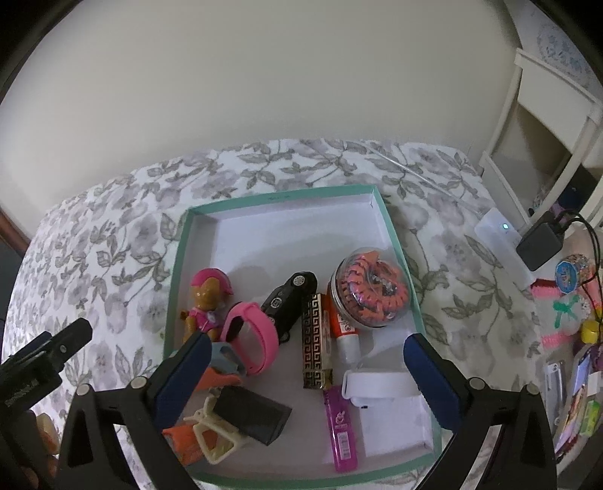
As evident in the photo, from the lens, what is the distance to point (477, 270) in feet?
0.749

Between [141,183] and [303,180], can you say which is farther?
[141,183]

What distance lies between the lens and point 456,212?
0.273 meters

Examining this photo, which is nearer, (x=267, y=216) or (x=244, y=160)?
(x=267, y=216)

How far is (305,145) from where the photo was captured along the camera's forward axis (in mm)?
354

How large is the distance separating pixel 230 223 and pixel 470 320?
11.93 inches

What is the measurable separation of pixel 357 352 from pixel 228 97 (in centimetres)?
42.4

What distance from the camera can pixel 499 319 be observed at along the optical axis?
195mm

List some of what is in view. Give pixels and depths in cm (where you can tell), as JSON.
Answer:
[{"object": "glue tube", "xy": [343, 332], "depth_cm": 18.6}, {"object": "pink watch band", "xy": [256, 332]}, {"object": "cream hair clip", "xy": [217, 434], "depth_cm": 13.0}, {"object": "magenta lighter", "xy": [341, 430], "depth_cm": 15.3}, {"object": "gold-and-black patterned box", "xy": [316, 339], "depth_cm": 18.0}, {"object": "black toy car", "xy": [288, 298], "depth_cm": 19.2}]

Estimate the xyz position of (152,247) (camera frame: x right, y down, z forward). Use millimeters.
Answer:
(-213, -25, 272)

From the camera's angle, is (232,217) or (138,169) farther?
(138,169)

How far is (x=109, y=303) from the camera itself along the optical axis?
0.766 feet

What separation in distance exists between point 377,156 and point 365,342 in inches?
11.34

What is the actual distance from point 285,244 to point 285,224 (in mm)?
27

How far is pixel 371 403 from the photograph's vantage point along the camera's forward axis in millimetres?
166

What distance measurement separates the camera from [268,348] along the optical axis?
0.161m

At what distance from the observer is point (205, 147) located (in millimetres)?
383

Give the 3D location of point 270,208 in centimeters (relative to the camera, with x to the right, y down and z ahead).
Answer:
(-4.3, -7.0, 27.4)
